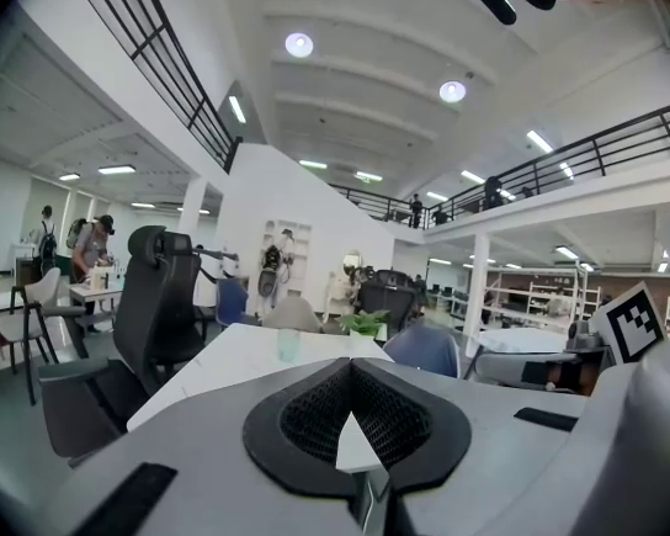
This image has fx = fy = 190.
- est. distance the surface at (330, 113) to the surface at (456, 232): 5.20 metres
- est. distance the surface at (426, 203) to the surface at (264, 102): 7.85 metres
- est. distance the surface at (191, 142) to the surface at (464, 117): 6.48 metres
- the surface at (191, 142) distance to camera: 2.14 metres
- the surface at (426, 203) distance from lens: 8.24 metres
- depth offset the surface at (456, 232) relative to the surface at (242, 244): 0.65 metres
